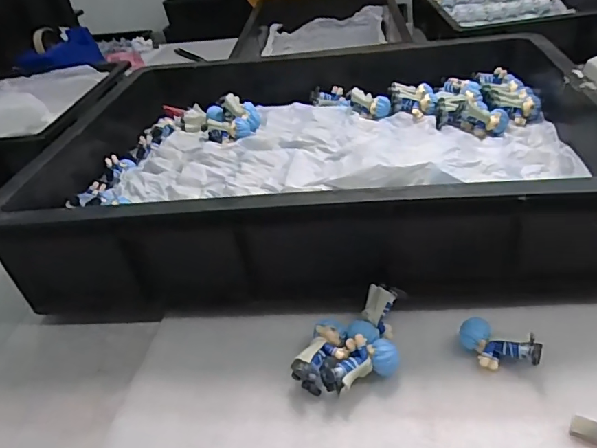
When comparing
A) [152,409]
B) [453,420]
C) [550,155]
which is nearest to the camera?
[453,420]

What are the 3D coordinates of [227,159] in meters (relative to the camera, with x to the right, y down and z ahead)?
(-0.087, -0.081, 0.587)

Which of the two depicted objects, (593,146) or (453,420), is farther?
(593,146)

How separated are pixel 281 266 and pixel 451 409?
18.5 cm

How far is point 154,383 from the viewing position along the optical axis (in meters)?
0.404

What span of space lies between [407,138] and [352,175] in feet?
0.278

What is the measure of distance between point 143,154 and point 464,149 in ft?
1.321

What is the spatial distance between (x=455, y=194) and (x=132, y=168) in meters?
0.414

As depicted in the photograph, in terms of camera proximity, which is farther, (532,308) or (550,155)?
(550,155)

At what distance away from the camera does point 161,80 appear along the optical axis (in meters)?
0.721

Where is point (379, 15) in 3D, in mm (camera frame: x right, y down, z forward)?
(191, -490, 1090)

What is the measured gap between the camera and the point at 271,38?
3.564 ft

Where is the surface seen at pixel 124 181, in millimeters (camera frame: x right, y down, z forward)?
(-205, -50, 570)

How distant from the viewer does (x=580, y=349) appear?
1.180 feet

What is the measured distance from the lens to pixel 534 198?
0.342m

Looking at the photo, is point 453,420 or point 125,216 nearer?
point 453,420

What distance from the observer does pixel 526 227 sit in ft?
1.211

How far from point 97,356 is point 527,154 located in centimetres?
47.0

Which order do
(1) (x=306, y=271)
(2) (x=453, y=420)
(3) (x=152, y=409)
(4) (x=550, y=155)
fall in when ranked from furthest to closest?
(4) (x=550, y=155) > (1) (x=306, y=271) > (3) (x=152, y=409) > (2) (x=453, y=420)

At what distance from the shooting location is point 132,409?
0.385m

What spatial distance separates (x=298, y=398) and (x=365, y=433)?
0.060 metres

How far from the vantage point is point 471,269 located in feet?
1.396

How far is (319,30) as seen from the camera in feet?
3.755
